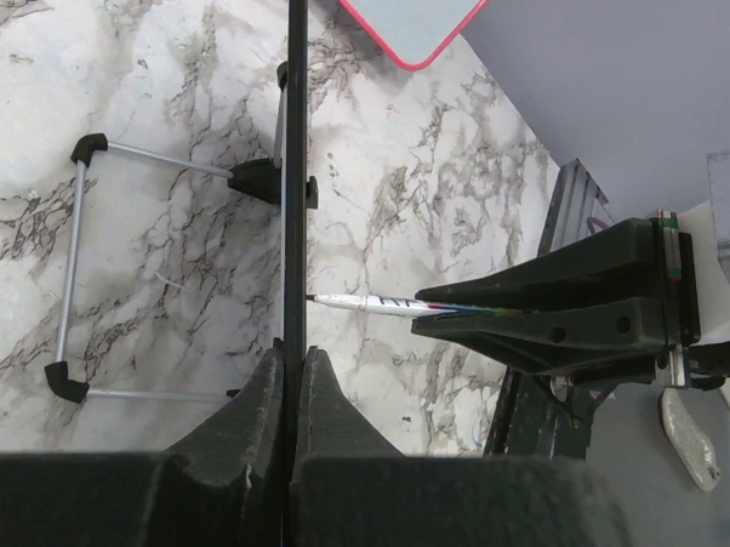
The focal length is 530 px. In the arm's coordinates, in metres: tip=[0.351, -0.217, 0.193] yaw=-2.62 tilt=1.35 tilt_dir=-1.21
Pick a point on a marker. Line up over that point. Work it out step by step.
Marker: pixel (383, 306)
Going straight down, the gripper lands at: (114, 442)
Gap right in the picture ≈ 0.108 m
Gap up in the picture ≈ 0.071 m
Picture right, in the arm's axes = (cos(yaw), sin(yaw)) = (cos(-2.62), sin(-2.62)) = (-0.867, -0.498)
Picture up, in the arm's axes = (-sin(yaw), cos(yaw)) = (0.498, -0.867)
Move = gap right × picture right + gap up × picture up = 0.108 × (-0.867, -0.498) + 0.071 × (0.498, -0.867) = (-0.058, -0.115) m
New position = tip + move = (0.351, -0.217) + (-0.058, -0.115) = (0.293, -0.332) m
Distance to move = √((-0.058)² + (-0.115)²) = 0.129 m
Lined up before the move (within 0.02 m)? 0.129 ≥ 0.02, so no
